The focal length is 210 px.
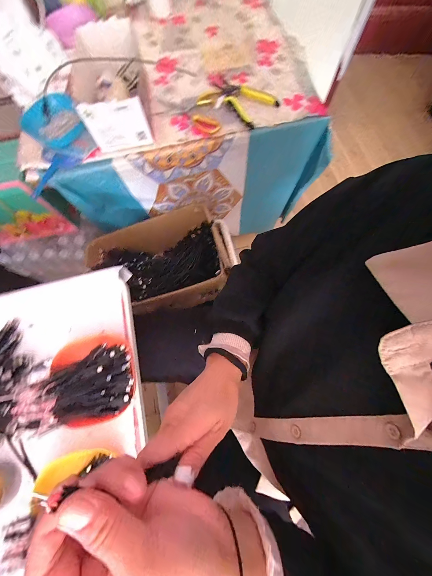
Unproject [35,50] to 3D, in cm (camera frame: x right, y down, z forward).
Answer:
(-40.4, -53.3, 47.7)

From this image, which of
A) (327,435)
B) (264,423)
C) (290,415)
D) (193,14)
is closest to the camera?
(327,435)

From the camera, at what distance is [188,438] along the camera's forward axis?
198 millimetres

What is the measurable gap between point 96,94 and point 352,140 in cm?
123.4

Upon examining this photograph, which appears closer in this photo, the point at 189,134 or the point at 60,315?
the point at 60,315

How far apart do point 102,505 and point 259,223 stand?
89.7 cm

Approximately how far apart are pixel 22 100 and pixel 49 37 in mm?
152

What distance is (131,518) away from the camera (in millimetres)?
127

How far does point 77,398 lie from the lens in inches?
13.01

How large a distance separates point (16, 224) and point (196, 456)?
0.90 meters

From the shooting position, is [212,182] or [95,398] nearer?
[95,398]

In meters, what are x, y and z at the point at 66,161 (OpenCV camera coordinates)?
(-0.340, -0.288, 0.484)

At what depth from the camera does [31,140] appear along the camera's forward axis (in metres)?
0.47

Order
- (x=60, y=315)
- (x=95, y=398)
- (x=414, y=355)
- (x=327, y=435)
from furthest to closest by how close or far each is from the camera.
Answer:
(x=60, y=315) > (x=95, y=398) > (x=327, y=435) > (x=414, y=355)

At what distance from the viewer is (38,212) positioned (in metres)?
0.68

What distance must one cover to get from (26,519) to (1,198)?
0.74 m

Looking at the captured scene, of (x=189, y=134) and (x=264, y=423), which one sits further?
(x=189, y=134)

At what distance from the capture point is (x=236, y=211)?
0.82m

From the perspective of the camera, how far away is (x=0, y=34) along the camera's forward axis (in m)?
0.44

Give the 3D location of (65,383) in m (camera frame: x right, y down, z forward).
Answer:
(-0.242, 0.153, 0.341)

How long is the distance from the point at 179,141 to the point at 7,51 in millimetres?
393

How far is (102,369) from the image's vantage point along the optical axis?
1.164 feet

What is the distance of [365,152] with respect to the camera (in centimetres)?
114.4
